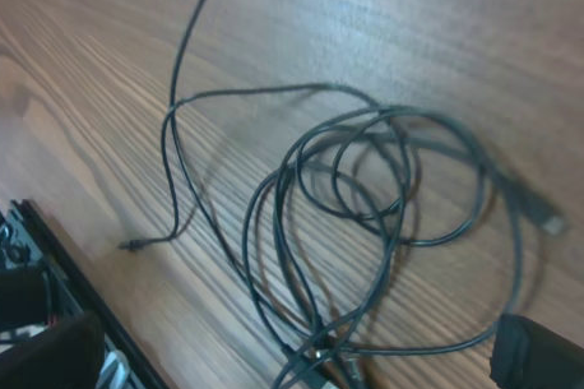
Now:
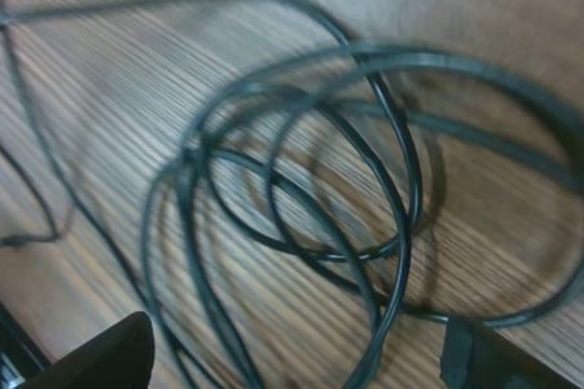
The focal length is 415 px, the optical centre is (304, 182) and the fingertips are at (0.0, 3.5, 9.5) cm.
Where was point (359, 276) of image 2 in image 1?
[380, 226]
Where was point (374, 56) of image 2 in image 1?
[387, 111]
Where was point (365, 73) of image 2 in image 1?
[383, 117]
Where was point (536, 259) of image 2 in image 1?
[463, 205]
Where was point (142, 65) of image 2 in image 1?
[262, 124]
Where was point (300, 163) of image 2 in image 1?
[348, 170]
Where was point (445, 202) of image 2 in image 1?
[421, 182]
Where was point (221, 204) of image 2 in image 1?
[305, 192]
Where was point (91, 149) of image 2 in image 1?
[216, 174]
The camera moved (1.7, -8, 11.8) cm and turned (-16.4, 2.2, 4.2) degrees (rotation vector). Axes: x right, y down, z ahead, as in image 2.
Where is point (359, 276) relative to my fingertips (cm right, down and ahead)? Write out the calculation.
Match in image 1: (380, 226)
Lens distortion: small
Corrected for the turn = (380, 226) rotated by (16.4, -2.2, -4.2) degrees = (363, 101)
Shift in y = 101 − 276 = -175 px
Pixels from centre = 101 − 182 = -81 px
Depth = (focal length × move down − pixels from centre × move ahead) ÷ shift = (415 × (-8) − (-81) × 11.8) ÷ (-175) = (-3320 − (-955.8)) ÷ (-175) = -2364.2 ÷ (-175) = 13.5 cm
Right of the camera = (x − centre x) × depth ÷ focal length = (359 − 304) × 13.5 ÷ 415 = 1.8 cm
Down from the camera = (y − centre y) × depth ÷ focal length = (276 − 182) × 13.5 ÷ 415 = 3.1 cm
Offset = (right, down, depth) − fingertips = (1.8, 3.1, 13.5) − (0.0, 3.5, 9.5) = (1.8, -0.4, 4.0) cm
Between the fingers? no
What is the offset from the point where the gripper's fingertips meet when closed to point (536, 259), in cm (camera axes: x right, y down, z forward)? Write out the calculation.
Match in image 1: (463, 205)
Lens distortion: small
Corrected for the turn = (463, 205) rotated by (16.4, -2.2, -4.2) degrees = (446, 74)
Shift in y = 74 − 259 = -185 px
Pixels from centre = 74 − 182 = -108 px
Depth = (focal length × move down − pixels from centre × move ahead) ÷ shift = (415 × (-8) − (-108) × 11.8) ÷ (-185) = (-3320 − (-1274.4)) ÷ (-185) = -2045.6 ÷ (-185) = 11.1 cm
Right of the camera = (x − centre x) × depth ÷ focal length = (536 − 304) × 11.1 ÷ 415 = 6.2 cm
Down from the camera = (y − centre y) × depth ÷ focal length = (259 − 182) × 11.1 ÷ 415 = 2.1 cm
Offset = (right, down, depth) − fingertips = (6.2, 2.1, 11.1) − (0.0, 3.5, 9.5) = (6.2, -1.4, 1.6) cm
Between the fingers? no
